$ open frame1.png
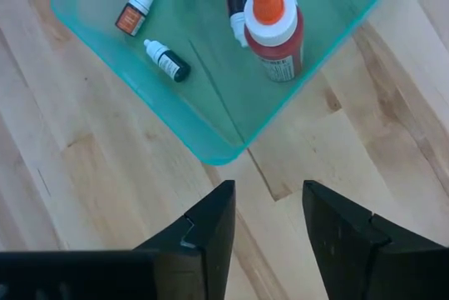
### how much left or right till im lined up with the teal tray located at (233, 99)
left by 2.5 centimeters

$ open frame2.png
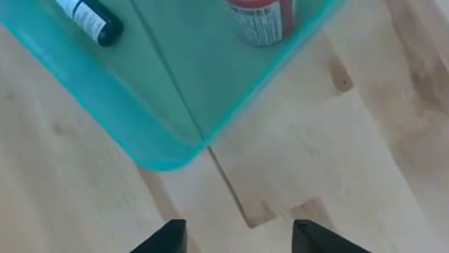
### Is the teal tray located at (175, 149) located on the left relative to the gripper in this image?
yes

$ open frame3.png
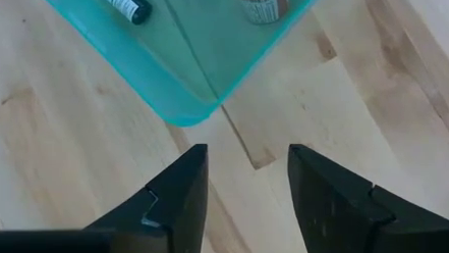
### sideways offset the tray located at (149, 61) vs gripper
left by 6.7 centimeters

